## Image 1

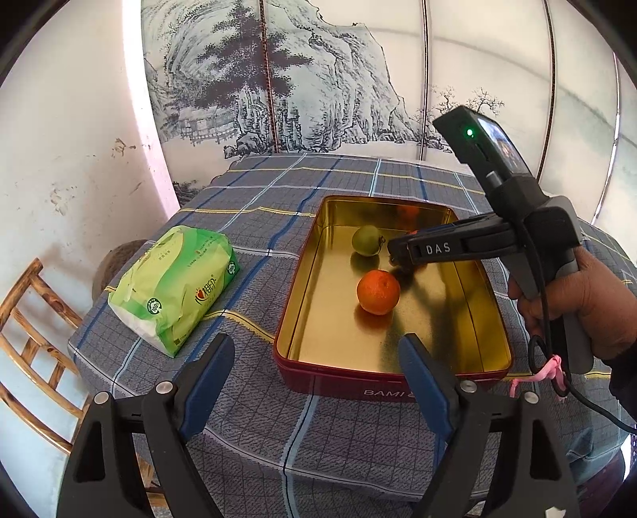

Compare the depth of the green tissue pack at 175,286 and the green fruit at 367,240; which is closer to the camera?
The green tissue pack.
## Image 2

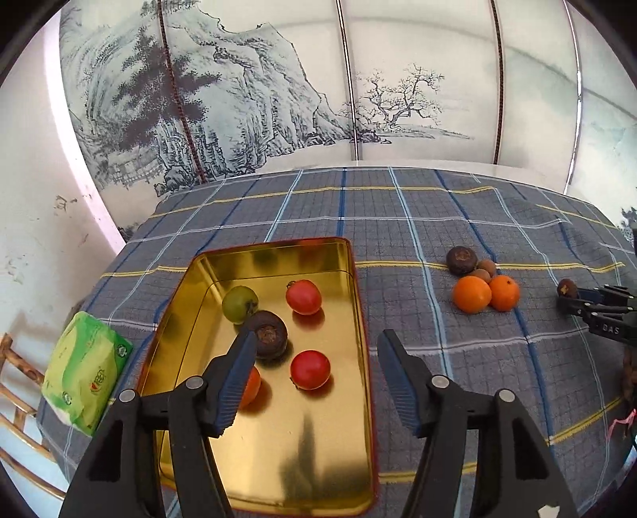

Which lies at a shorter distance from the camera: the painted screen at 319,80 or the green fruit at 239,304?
The green fruit.
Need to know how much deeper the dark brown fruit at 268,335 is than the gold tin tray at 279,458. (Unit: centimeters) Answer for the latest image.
5.7cm.
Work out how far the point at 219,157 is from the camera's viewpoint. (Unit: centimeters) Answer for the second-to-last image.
79.1cm.
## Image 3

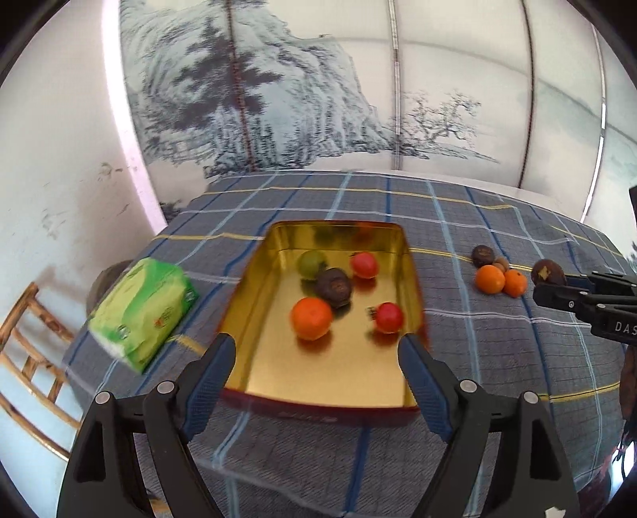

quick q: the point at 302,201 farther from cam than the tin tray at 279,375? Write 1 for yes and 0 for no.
1
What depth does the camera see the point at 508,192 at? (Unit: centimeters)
53.3cm.
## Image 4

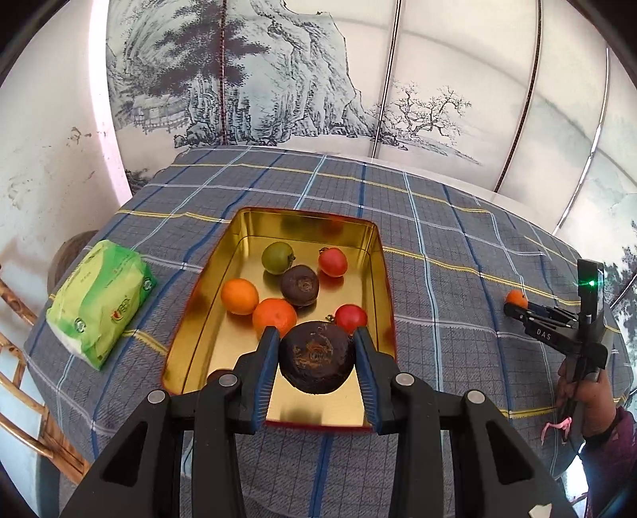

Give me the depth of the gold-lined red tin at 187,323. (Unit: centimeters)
18.5cm.
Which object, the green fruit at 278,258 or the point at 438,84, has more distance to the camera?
The point at 438,84.
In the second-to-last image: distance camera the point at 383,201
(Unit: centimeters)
47.0cm.
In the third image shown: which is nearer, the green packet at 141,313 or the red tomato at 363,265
The green packet.
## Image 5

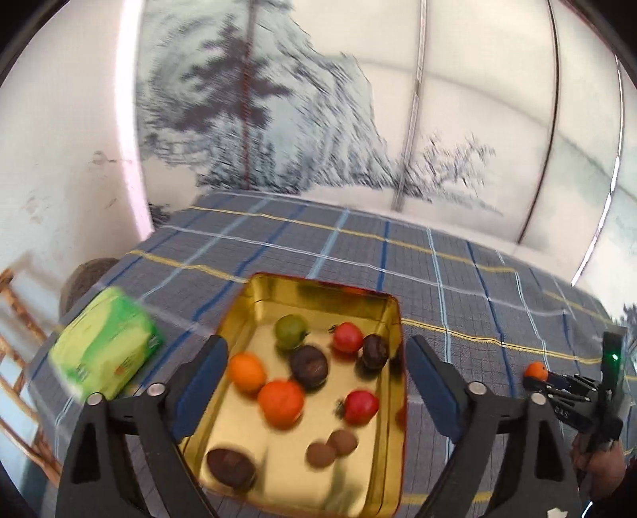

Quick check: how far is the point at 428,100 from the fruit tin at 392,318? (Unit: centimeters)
64.7cm.
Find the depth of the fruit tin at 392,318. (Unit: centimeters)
26.8cm.
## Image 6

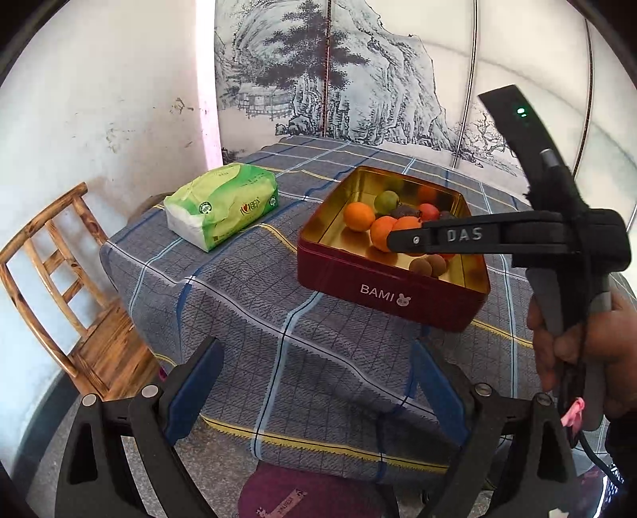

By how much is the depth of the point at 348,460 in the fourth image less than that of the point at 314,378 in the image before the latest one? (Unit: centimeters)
6.3cm.
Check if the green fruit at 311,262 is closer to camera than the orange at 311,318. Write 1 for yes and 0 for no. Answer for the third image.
0
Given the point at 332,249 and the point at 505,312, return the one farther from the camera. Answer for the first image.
The point at 332,249.
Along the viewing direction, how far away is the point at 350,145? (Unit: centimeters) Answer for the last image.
66.6cm.
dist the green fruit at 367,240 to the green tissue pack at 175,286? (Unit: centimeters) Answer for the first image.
20.5cm.
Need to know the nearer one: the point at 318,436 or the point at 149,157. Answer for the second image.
The point at 318,436.
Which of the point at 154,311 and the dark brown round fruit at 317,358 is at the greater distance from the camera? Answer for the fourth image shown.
The point at 154,311.
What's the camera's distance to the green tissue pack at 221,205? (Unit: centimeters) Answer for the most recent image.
25.8cm.
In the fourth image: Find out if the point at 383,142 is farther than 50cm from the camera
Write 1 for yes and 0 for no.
1
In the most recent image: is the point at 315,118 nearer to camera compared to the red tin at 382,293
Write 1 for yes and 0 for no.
0
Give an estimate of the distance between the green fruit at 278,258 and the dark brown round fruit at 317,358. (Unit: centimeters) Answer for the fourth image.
18.0cm.
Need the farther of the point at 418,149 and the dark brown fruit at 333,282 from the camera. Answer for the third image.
The point at 418,149.
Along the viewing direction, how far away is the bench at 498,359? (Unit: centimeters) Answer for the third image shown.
19.1cm.
